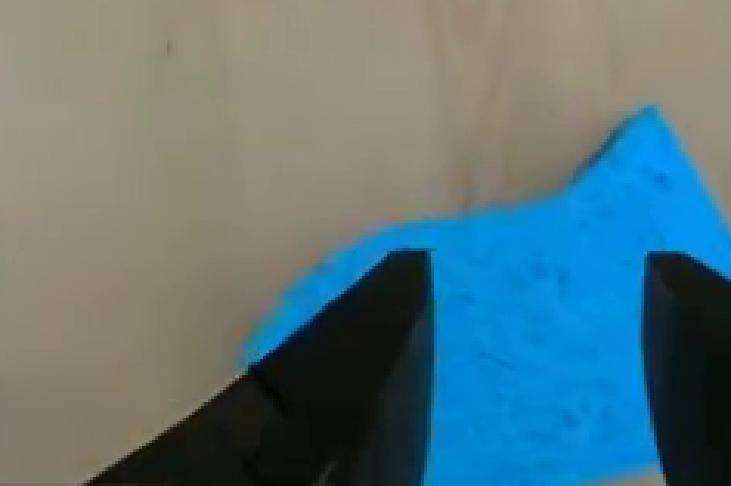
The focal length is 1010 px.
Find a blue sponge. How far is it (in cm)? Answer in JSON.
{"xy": [537, 397], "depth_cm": 21.4}
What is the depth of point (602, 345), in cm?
22.1
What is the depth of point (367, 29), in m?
0.24
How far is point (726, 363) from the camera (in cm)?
7.9
